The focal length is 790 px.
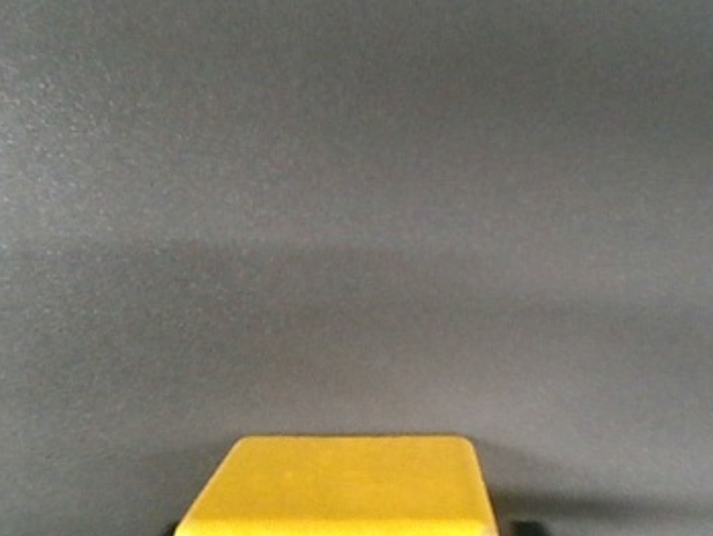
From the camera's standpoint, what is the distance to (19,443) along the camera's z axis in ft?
0.544

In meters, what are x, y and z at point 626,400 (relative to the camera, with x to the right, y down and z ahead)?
(0.056, 0.027, 0.160)

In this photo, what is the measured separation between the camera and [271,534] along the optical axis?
117 millimetres

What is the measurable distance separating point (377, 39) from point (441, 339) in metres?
0.061

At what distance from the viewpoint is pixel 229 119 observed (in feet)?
0.522

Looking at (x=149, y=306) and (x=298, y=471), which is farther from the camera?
(x=149, y=306)

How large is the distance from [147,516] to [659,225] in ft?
0.399

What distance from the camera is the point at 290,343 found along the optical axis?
6.37 inches

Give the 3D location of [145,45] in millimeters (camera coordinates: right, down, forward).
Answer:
(-42, -44, 159)

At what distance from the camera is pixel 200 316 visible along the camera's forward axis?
0.532ft

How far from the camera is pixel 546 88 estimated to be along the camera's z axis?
156 millimetres

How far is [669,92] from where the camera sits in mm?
155

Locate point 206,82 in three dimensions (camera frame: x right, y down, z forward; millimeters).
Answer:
(-30, -37, 159)

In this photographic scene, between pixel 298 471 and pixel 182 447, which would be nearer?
pixel 298 471

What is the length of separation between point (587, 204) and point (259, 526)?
0.292ft

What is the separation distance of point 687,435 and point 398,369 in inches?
2.43

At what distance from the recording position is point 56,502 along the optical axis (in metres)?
0.166

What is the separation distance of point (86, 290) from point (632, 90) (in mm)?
117

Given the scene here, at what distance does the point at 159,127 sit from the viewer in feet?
0.524

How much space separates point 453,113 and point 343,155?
0.023 meters
